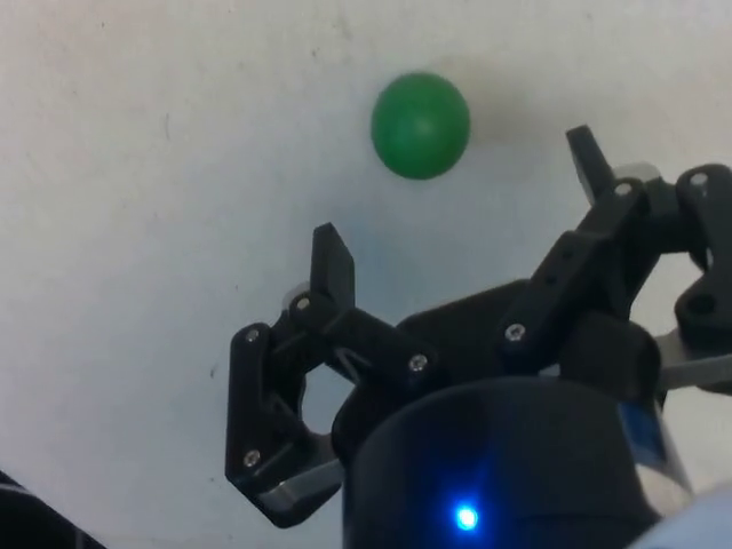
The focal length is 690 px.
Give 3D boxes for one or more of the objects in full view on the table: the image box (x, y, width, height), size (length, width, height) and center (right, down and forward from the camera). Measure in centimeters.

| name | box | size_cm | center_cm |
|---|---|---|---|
| green ball | [371, 73, 99, 107] | [3.9, 3.6, 4.1] | [2.3, -6.8, 29.8] |

